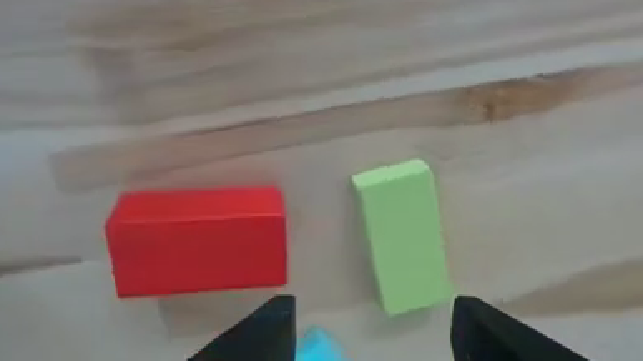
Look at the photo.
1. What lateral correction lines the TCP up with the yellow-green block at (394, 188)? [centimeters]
right by 1.3
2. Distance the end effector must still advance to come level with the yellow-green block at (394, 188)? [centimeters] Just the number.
10.8
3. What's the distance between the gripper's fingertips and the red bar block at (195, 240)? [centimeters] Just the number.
9.7
